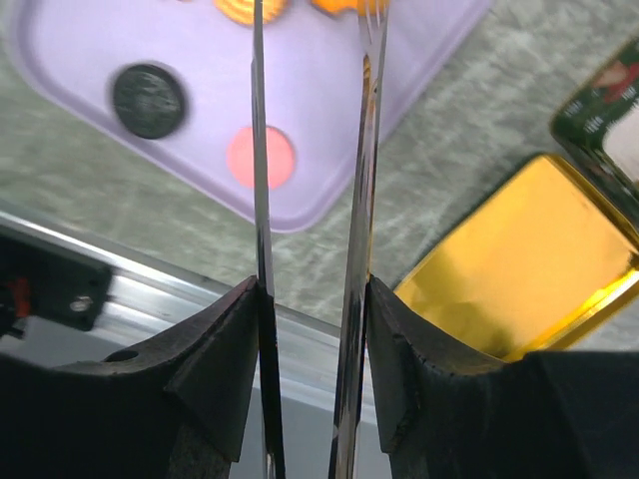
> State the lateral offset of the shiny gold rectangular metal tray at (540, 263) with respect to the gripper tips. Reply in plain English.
Probably 18.6 centimetres right.
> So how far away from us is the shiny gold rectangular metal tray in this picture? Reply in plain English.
I'd say 33.3 centimetres.
